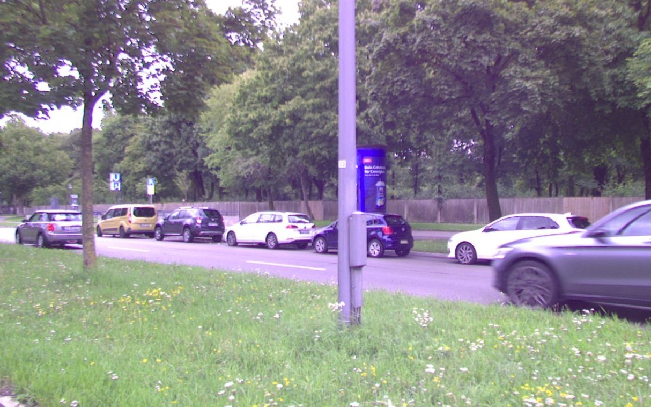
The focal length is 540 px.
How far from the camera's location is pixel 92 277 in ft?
28.8

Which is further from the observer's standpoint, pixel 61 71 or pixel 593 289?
pixel 61 71

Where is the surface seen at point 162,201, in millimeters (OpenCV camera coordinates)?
(-23861, -305, 81407)

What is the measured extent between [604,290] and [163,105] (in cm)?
748

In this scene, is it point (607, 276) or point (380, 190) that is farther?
point (380, 190)

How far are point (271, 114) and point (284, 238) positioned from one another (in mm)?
7690

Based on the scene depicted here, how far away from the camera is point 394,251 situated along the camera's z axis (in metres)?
17.2

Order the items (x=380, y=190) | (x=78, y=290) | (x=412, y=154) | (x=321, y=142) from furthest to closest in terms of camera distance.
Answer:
1. (x=412, y=154)
2. (x=321, y=142)
3. (x=380, y=190)
4. (x=78, y=290)

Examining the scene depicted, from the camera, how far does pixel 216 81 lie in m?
8.69

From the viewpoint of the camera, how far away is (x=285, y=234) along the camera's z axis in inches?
815

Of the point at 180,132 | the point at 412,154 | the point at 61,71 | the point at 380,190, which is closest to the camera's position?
the point at 61,71

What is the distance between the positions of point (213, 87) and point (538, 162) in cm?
1929

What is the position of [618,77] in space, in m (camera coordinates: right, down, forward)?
(9.68, -4.05, 16.93)

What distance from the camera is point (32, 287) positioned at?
28.5ft

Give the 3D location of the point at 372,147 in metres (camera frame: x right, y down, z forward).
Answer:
(1.95, -2.21, 21.54)

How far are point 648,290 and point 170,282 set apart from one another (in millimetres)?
6804

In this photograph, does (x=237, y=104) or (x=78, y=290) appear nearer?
(x=78, y=290)

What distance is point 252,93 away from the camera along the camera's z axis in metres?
29.5

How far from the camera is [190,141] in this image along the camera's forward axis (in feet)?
225

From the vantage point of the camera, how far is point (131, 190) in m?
77.9

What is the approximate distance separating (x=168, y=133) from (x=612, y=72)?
60.0 meters

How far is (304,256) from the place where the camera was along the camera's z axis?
18.1 m

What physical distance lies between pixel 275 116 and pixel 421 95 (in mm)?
11711
